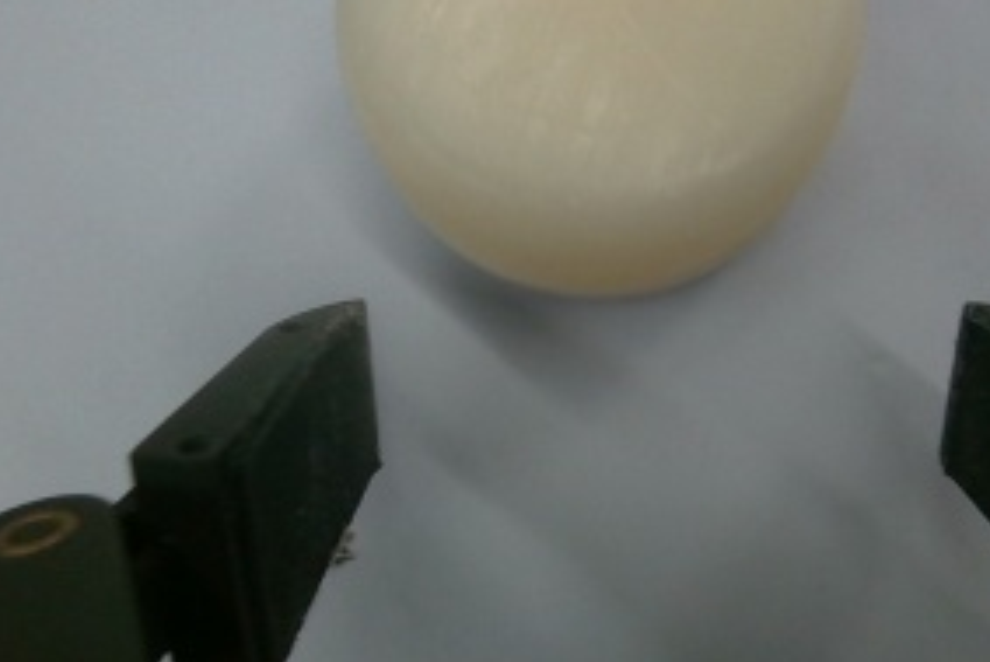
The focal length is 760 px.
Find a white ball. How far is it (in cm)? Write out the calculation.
Pixel: (603, 33)
Edges: (351, 89), (848, 89)
Span in pixels = 848 − 351 = 497 px
Physical span ≈ 5.7 cm
Depth = focal length × physical span ÷ span in pixels = 760 × 5.7 ÷ 497 = 8.7 cm
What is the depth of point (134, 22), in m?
0.127
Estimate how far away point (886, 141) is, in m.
0.116
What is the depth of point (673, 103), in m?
0.081
